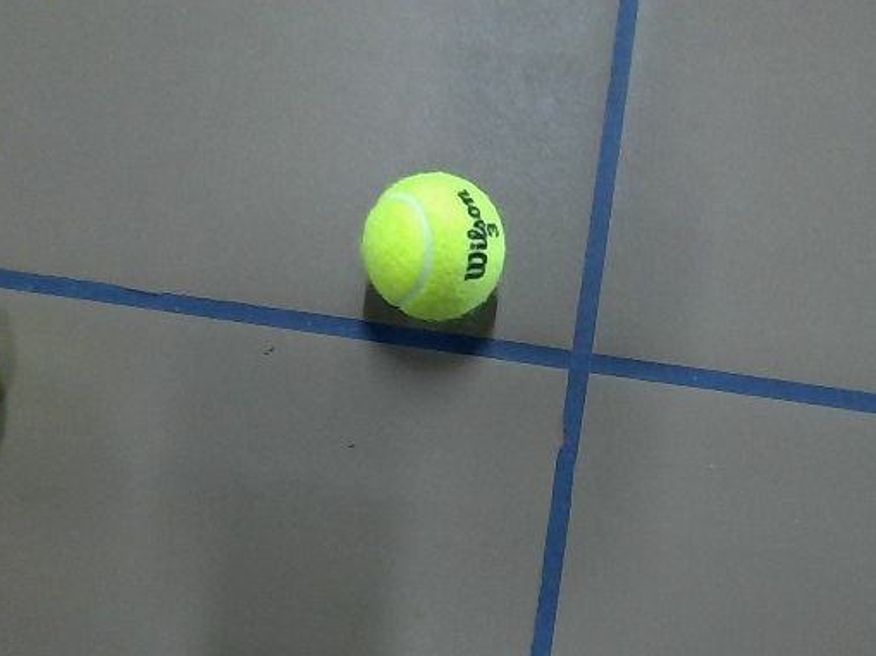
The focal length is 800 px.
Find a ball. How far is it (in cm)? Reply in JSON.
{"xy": [434, 231], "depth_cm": 34.7}
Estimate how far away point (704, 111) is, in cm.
41.6
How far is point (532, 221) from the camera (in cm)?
41.3
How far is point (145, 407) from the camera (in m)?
0.409
